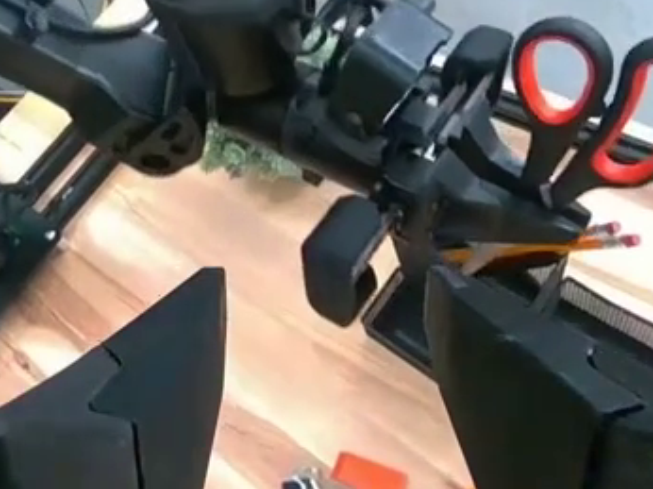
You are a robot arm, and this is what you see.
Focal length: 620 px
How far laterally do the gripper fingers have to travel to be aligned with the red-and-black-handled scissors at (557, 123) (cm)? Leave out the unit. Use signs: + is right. 12
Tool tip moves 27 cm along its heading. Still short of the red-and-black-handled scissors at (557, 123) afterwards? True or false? False.
